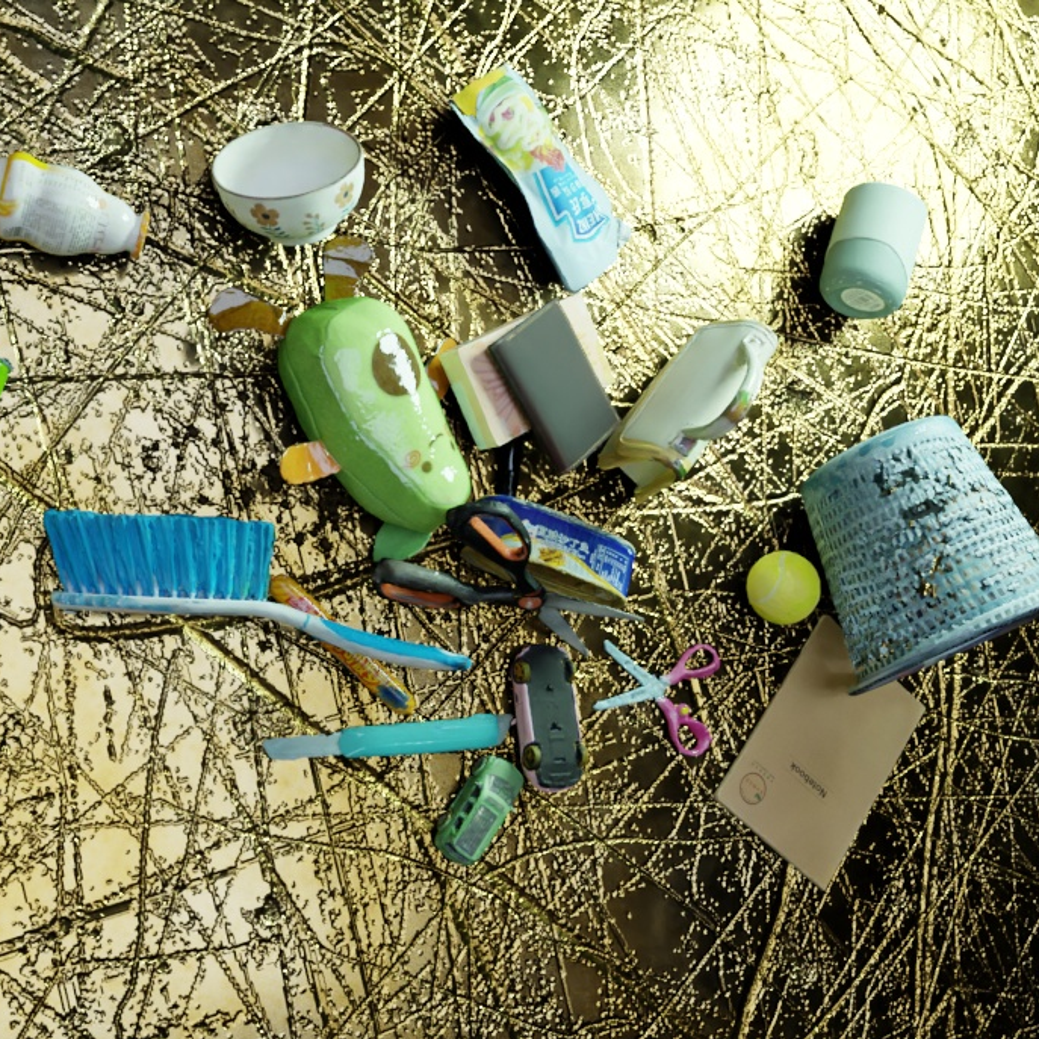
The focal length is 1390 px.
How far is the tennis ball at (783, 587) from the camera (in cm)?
123.9
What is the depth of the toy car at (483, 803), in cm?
110.9
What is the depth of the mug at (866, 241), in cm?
132.3
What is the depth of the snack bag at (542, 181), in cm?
118.3
